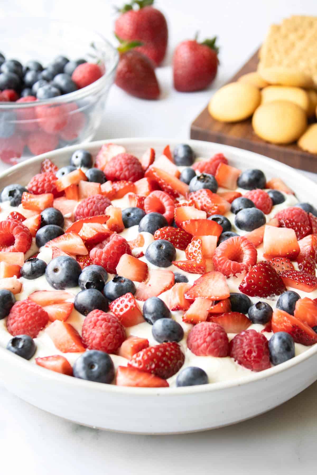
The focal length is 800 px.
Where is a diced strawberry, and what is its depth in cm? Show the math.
Position in the image: (138, 378)
Endpoints: (116, 374), (168, 384)
Span in pixels = sqrt((168 - 116)**2 + (384 - 374)**2) = 53 px
Physical span ~ 2.1 cm
Depth = focal length * physical span / span in pixels = 800 * 2.1 / 53 = 31.7 cm
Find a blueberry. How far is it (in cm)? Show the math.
Position in the image: (94, 367)
Endpoints: (74, 363), (114, 370)
Span in pixels = sqrt((114 - 74)**2 + (370 - 363)**2) = 41 px
Physical span ~ 1.6 cm
Depth = focal length * physical span / span in pixels = 800 * 1.6 / 41 = 31.2 cm
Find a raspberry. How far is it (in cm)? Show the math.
Position in the image: (102, 331)
Endpoints: (84, 319), (121, 344)
Span in pixels = sqrt((121 - 84)**2 + (344 - 319)**2) = 45 px
Physical span ~ 1.9 cm
Depth = focal length * physical span / span in pixels = 800 * 1.9 / 45 = 33.8 cm
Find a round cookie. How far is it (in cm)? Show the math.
Position in the image: (279, 121)
Endpoints: (252, 121), (306, 122)
Span in pixels = sqrt((306 - 252)**2 + (122 - 121)**2) = 54 px
Physical span ~ 3.5 cm
Depth = focal length * physical span / span in pixels = 800 * 3.5 / 54 = 51.9 cm
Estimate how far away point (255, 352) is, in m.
0.33
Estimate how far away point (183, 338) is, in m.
0.34
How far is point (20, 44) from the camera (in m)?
0.61
